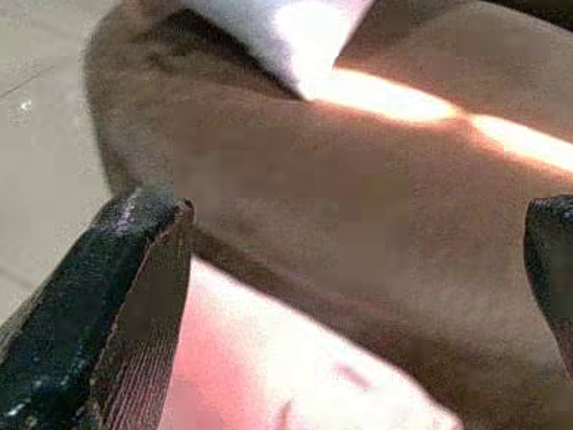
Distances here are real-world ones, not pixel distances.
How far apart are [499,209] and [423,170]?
2.61 inches

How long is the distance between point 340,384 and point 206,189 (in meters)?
0.19

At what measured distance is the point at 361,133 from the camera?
50.1cm

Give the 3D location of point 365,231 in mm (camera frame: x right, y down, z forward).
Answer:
(60, 12, 458)

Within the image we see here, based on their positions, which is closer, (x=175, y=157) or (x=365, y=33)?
(x=175, y=157)

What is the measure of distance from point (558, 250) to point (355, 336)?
1.277 feet

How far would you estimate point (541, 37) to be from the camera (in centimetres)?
69.2

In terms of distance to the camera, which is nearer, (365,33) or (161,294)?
(161,294)

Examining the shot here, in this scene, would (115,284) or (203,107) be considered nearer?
(115,284)

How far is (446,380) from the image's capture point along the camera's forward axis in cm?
47.6

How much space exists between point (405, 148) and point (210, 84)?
0.19 metres

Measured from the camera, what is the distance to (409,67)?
57.1cm

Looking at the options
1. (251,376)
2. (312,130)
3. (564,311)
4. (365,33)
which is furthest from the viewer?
(365,33)

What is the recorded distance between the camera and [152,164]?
20.79 inches

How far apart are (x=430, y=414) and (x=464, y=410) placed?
0.10 m

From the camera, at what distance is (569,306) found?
0.293ft

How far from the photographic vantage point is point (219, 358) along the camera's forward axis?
1.414ft

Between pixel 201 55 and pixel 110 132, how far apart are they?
0.11 meters

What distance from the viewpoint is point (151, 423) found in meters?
0.08

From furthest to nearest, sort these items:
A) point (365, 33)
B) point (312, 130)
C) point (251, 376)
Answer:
point (365, 33) → point (312, 130) → point (251, 376)

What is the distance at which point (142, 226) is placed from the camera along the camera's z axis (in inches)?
3.19

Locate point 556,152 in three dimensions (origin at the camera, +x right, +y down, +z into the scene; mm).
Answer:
(231, -53, 501)

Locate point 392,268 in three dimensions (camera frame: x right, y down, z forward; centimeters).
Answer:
(7.9, 3.9, 44.7)
